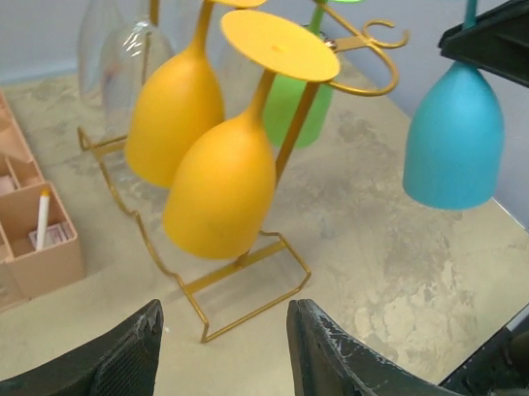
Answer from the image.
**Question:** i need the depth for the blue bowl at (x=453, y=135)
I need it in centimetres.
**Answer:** From the viewpoint of this photo, the blue bowl at (x=453, y=135) is 32.3 cm away.

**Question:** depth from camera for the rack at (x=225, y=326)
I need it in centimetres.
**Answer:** Seen from the camera, the rack at (x=225, y=326) lies at a depth of 50.4 cm.

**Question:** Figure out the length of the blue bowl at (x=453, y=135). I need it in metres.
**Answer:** The maximum extent of the blue bowl at (x=453, y=135) is roughly 0.114 m.

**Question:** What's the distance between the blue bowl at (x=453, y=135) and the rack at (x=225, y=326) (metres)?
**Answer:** The distance from the blue bowl at (x=453, y=135) to the rack at (x=225, y=326) is 0.323 m.

